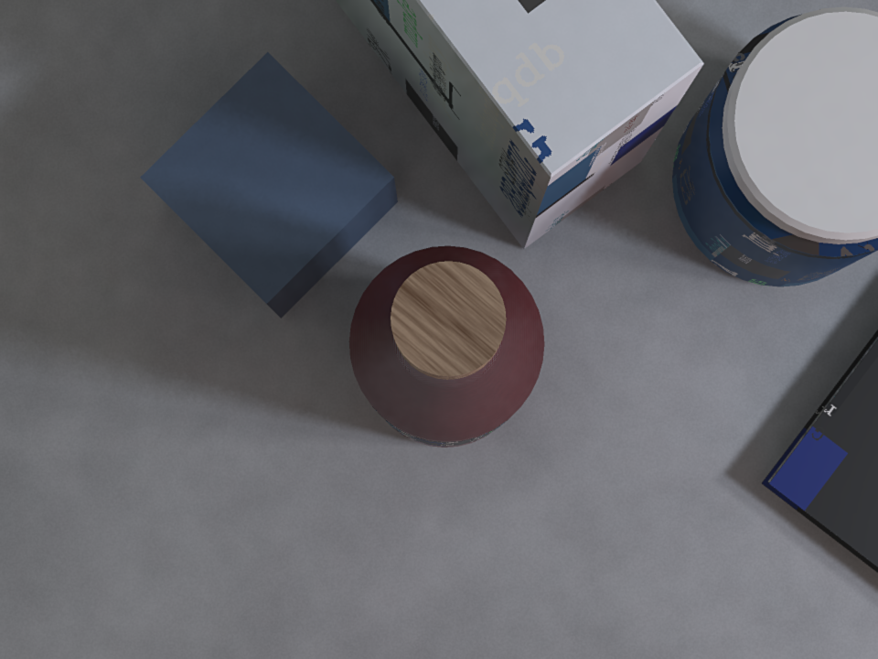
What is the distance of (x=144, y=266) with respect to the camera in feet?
2.440

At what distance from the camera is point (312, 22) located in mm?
751

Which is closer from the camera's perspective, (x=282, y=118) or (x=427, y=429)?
(x=427, y=429)

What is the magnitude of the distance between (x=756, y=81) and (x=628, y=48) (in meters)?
0.069

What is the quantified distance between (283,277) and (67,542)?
141 millimetres

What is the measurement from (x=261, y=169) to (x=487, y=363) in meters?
0.174

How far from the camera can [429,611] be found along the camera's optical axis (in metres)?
0.734

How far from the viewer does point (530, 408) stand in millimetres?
740

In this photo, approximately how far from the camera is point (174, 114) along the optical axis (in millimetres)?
748

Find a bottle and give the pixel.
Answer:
[446, 345]

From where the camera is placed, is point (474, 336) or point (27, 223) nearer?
point (474, 336)

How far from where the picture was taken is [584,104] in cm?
56.6

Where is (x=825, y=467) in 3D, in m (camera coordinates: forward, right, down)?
(0.720, 0.142, 0.050)

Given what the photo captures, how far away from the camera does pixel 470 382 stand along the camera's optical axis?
55.7 centimetres

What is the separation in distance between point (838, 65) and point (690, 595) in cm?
21.8

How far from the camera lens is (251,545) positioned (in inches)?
28.98

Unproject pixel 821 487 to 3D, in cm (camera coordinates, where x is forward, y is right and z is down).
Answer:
(72.0, 14.0, 5.8)

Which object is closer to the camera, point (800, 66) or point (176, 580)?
point (800, 66)
